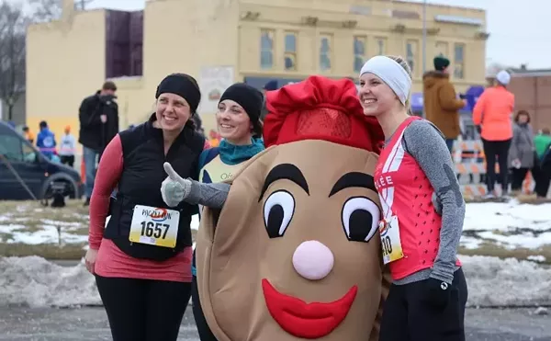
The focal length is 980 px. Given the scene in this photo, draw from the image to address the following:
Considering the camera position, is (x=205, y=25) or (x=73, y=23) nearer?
(x=205, y=25)

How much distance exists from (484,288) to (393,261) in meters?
5.03

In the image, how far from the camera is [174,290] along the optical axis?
16.6 ft

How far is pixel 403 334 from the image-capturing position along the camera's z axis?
4.21 metres

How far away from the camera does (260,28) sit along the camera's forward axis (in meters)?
41.9

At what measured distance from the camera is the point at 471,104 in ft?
147

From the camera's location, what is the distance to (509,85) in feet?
159

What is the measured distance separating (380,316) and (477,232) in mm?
7930

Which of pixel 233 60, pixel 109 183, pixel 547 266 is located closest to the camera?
pixel 109 183

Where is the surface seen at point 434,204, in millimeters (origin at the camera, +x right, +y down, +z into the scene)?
(678, 145, 4172)

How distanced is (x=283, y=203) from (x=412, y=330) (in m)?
0.85

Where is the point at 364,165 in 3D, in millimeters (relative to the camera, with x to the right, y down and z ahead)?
(418, -22, 4625)

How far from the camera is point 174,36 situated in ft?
144

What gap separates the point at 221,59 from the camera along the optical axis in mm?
41375

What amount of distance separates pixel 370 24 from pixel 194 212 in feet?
135

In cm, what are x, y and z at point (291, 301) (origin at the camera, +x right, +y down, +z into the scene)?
(7, 58, 439)

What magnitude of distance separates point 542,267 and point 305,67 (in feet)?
110

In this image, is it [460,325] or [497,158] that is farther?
[497,158]

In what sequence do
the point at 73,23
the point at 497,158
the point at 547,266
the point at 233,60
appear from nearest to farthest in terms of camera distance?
the point at 547,266, the point at 497,158, the point at 233,60, the point at 73,23

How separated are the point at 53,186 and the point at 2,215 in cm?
399

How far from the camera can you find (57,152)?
28.6 m

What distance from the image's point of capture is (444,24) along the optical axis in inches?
1913

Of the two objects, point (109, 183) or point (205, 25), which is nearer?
point (109, 183)
